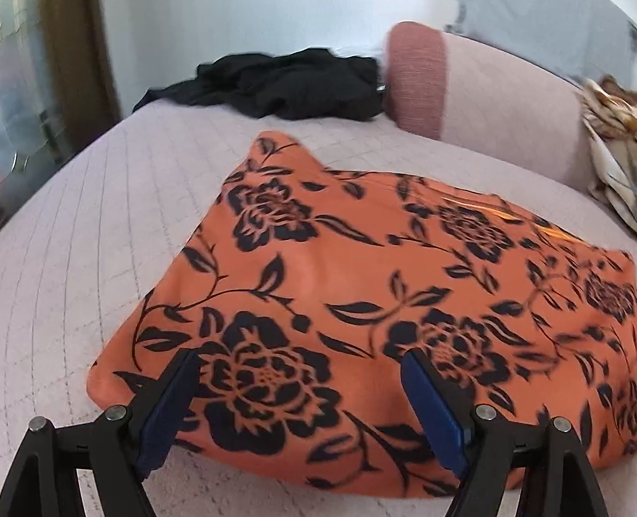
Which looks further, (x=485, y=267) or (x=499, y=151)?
(x=499, y=151)

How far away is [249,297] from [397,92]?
1.572 ft

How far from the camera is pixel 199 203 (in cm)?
26.6

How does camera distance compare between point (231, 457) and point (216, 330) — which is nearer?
point (231, 457)

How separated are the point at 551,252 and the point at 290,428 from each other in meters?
0.272

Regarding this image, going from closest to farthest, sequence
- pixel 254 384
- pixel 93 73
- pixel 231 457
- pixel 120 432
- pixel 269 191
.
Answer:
pixel 120 432, pixel 231 457, pixel 254 384, pixel 269 191, pixel 93 73

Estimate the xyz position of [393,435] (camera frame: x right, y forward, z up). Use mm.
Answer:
(32, 106, -73)

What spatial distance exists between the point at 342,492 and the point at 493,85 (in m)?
0.594

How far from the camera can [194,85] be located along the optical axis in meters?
0.492

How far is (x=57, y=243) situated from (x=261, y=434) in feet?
0.919

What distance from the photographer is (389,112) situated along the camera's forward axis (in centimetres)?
50.0

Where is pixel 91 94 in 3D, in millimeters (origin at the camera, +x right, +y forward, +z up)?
(-651, 586, 496)

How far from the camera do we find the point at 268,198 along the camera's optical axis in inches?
8.48

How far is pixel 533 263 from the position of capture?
20.6 centimetres

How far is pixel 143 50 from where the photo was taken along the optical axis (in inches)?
25.94

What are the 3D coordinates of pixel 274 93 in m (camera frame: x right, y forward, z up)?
(-0.060, 0.389, 0.243)

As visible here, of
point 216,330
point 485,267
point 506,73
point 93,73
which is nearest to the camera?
point 216,330

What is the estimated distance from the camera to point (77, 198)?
0.273 m

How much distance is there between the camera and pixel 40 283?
0.180m

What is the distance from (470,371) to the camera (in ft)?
0.446

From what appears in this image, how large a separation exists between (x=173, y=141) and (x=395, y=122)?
0.376m

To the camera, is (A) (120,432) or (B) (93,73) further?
(B) (93,73)

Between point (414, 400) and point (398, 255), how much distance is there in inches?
4.44
